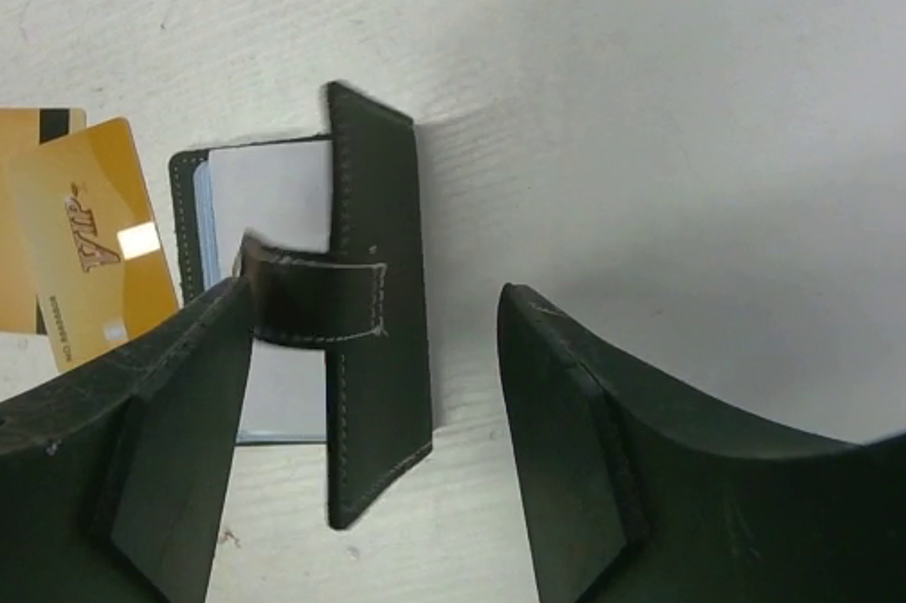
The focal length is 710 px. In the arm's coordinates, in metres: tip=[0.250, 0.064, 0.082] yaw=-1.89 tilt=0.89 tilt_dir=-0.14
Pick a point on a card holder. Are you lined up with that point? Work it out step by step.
Card holder: pixel (348, 301)
Spot straight below the gripper: (431, 266)
Error right in the picture ~ -0.010 m
Error up in the picture ~ -0.003 m
Picture right, in the arm's axes = (cos(yaw), sin(yaw)) = (cos(-1.89), sin(-1.89)) = (-0.314, -0.949)
Picture up, in the arm's axes = (-sin(yaw), cos(yaw)) = (0.949, -0.314)
Move = error right * picture right + error up * picture up = -0.010 * (-0.314, -0.949) + (-0.003) * (0.949, -0.314) = (0.000, 0.010) m
Goal = tip + move = (0.250, 0.064) + (0.000, 0.010) = (0.250, 0.074) m
Length of the move = sqrt(0.000**2 + 0.010**2) = 0.010 m
Lined up (within 0.02 m)? 0.010 < 0.02, so yes
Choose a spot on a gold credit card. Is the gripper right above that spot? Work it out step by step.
Gold credit card: pixel (105, 287)
Spot straight below the gripper: (431, 266)
Error right in the picture ~ -0.121 m
Error up in the picture ~ -0.010 m
Picture right, in the arm's axes = (cos(yaw), sin(yaw)) = (cos(-1.89), sin(-1.89)) = (-0.314, -0.949)
Picture up, in the arm's axes = (-sin(yaw), cos(yaw)) = (0.949, -0.314)
Move = error right * picture right + error up * picture up = -0.121 * (-0.314, -0.949) + (-0.010) * (0.949, -0.314) = (0.029, 0.118) m
Goal = tip + move = (0.250, 0.064) + (0.029, 0.118) = (0.279, 0.182) m
Length of the move = sqrt(0.029**2 + 0.118**2) = 0.122 m
Lined up (within 0.02 m)? 0.122 >= 0.02, so no
